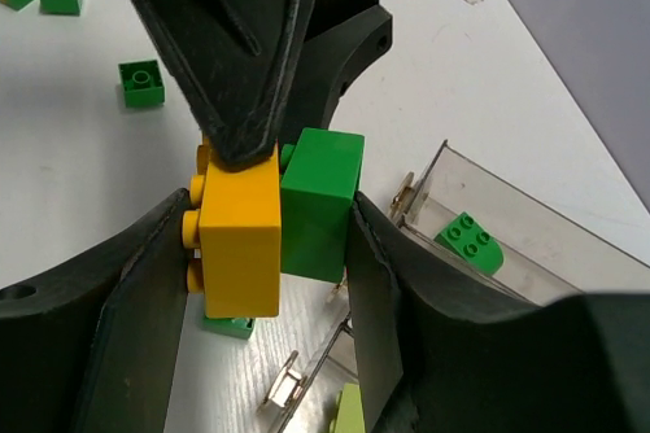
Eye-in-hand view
[request] To place the green brick at column 463, row 236 at the yellow brick at column 241, row 200, which direction across the image would it travel, left or right?
[reply] left
[request] In terms of width, is the yellow brick at column 241, row 200 larger than 0.3 in?
[reply] yep
[request] Is the yellow brick at column 241, row 200 closer to the camera than the green brick at column 463, row 236? Answer closer if so, farther if not.
[reply] closer
